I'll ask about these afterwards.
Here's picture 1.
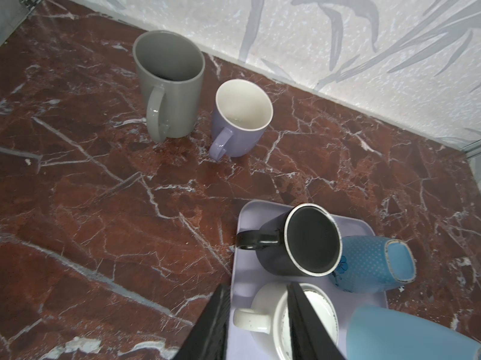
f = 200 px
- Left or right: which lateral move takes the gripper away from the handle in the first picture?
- right
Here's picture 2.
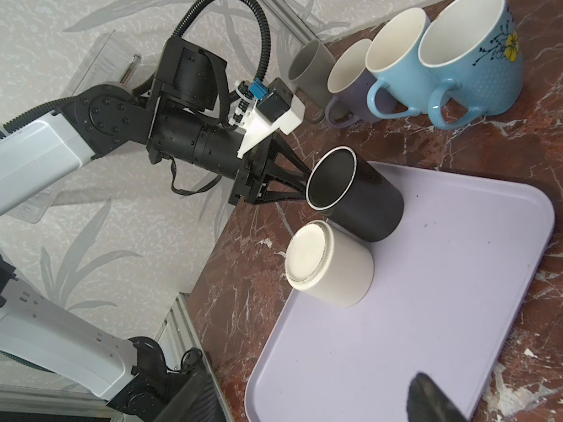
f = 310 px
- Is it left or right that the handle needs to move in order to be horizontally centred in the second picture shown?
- left
